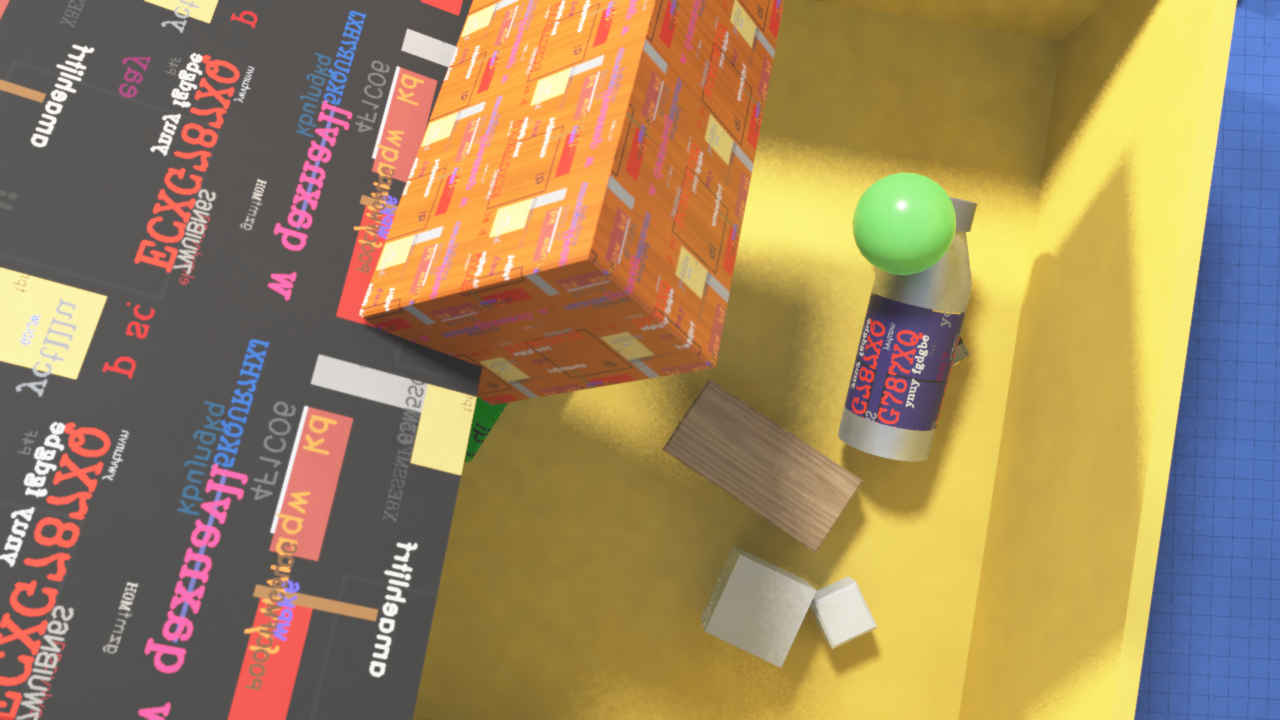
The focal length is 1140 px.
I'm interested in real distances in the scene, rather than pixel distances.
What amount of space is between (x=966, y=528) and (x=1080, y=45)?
23.9cm

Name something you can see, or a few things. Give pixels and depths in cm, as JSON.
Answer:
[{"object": "block", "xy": [762, 465], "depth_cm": 53.3}, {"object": "bottle", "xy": [908, 352], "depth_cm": 51.0}]

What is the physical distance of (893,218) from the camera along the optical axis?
1.540 feet

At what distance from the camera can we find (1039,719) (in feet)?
1.49

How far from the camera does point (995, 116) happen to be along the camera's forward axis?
1.878 feet

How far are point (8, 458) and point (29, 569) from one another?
3.2cm

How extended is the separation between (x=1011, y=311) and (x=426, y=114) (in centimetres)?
31.3

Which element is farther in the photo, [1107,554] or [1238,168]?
[1238,168]

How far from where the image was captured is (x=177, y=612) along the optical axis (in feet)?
1.03

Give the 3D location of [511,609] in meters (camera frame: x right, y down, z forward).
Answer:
(-0.063, 0.123, 0.559)

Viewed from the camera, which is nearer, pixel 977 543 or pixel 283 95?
pixel 283 95

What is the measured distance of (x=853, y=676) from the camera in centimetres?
55.7

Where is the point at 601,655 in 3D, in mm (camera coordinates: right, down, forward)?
(-19, 145, 558)

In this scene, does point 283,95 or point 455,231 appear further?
point 283,95

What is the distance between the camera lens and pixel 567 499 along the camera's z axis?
0.56 m

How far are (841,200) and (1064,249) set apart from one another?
0.361 feet

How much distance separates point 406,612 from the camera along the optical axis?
339 millimetres

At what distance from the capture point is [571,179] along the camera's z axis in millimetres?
330
